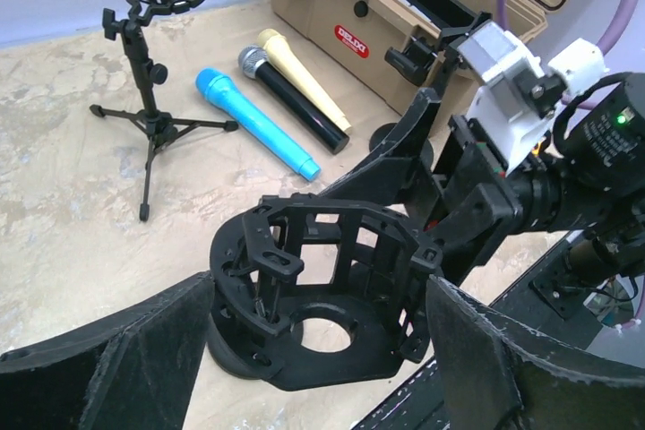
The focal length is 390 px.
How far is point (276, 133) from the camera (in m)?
0.559
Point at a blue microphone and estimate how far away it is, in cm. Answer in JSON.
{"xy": [217, 89], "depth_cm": 56.8}
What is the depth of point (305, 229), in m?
0.193
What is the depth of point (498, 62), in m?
0.202
